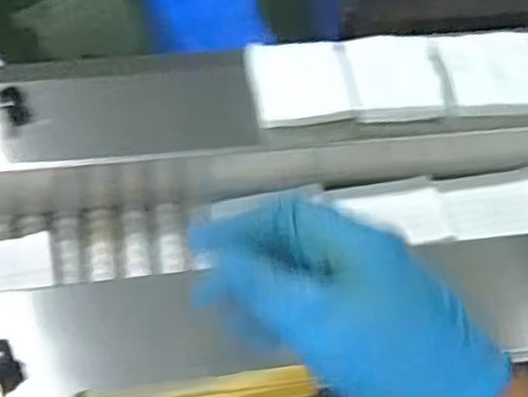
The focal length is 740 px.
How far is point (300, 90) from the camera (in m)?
0.585
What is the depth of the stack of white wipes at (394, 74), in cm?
60.5
